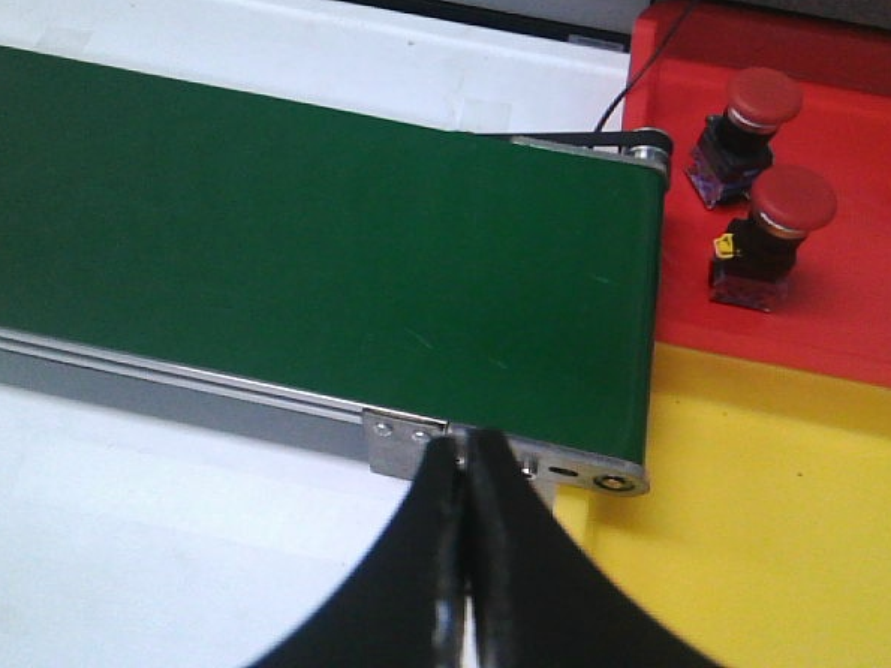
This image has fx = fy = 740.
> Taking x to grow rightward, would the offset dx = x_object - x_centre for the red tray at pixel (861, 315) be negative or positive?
Positive.
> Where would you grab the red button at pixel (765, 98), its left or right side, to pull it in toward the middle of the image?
Left.
